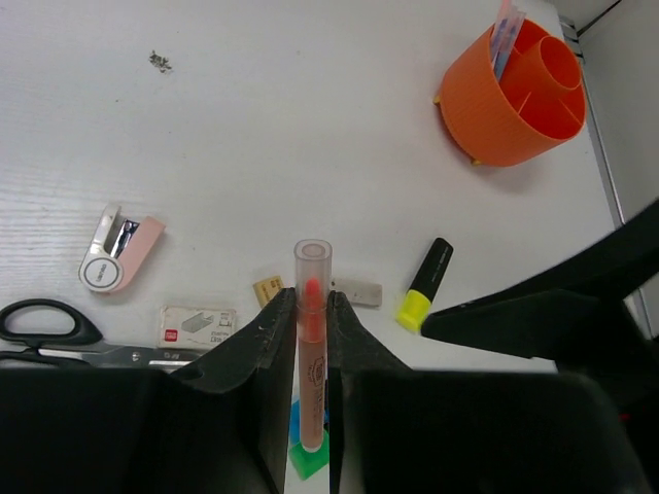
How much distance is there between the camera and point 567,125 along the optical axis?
1.448 ft

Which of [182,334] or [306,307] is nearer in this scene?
[306,307]

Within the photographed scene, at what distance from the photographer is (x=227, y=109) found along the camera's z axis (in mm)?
366

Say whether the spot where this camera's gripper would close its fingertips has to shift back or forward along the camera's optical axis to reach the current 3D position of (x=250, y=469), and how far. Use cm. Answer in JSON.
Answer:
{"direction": "back", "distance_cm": 8.0}

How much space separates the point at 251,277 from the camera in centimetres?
33.9

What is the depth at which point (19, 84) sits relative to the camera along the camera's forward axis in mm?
299

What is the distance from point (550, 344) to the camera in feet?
0.659

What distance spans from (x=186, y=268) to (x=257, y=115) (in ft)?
0.525

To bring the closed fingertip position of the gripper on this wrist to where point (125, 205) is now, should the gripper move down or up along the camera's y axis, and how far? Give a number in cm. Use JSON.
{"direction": "up", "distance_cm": 5.4}

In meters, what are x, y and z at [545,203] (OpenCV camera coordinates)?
(0.290, -0.066, 0.528)

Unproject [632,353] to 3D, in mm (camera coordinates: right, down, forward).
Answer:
(133, 44, 173)

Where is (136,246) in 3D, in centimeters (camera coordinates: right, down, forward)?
(-13.4, -0.5, 28.5)

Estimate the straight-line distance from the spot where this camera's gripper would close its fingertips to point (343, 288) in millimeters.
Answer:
211

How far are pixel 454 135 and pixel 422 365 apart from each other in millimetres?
256

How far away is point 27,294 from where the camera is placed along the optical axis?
26.9 centimetres

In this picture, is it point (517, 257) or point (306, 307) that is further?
point (517, 257)

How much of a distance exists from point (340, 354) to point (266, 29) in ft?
1.345

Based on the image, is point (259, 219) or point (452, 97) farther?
point (452, 97)

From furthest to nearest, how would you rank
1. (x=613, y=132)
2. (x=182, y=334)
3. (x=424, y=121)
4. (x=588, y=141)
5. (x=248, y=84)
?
(x=613, y=132)
(x=588, y=141)
(x=424, y=121)
(x=248, y=84)
(x=182, y=334)

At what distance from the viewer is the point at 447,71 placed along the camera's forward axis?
0.468 metres

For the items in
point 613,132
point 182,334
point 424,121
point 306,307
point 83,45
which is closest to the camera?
point 306,307

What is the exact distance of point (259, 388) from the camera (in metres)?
0.068

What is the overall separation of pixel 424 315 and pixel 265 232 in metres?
0.171

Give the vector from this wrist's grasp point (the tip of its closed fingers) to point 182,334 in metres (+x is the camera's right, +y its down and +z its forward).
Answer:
(-0.098, 0.042, 0.141)

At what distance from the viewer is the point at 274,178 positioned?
1.211 feet

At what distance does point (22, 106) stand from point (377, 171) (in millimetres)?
308
